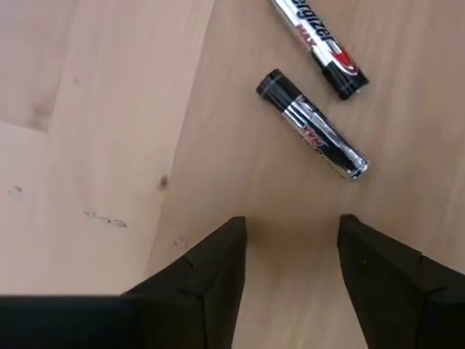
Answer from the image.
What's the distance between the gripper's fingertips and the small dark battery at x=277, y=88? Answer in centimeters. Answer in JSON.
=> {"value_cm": 4.9}
